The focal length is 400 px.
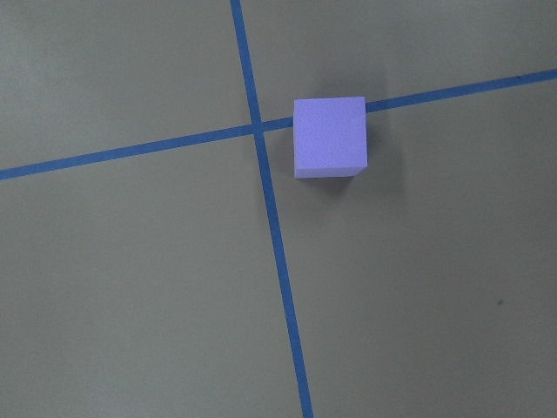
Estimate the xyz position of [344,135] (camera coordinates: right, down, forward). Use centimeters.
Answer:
(5.6, -6.4, 34.5)

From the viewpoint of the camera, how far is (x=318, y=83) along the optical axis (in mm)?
412

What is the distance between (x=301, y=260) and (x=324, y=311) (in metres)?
0.055

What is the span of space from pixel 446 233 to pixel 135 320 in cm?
32.3

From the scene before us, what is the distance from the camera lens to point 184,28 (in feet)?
1.366

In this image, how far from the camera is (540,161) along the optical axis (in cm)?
40.4

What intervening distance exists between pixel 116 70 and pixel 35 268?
219 millimetres

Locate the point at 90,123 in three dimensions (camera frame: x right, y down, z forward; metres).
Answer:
(-0.193, -0.090, 0.415)

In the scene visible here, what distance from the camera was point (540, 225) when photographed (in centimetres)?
40.1

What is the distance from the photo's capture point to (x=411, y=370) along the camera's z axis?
0.398 metres

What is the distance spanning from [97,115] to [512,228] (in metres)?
0.435

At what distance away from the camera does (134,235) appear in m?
0.409

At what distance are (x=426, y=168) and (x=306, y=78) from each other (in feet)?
0.495

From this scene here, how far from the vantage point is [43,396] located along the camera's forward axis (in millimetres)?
405

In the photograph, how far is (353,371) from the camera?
1.310 ft

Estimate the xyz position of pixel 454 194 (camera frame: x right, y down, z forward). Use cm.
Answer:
(17.6, -1.6, 40.4)

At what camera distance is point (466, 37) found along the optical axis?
0.410m

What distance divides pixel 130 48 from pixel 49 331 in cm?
30.0
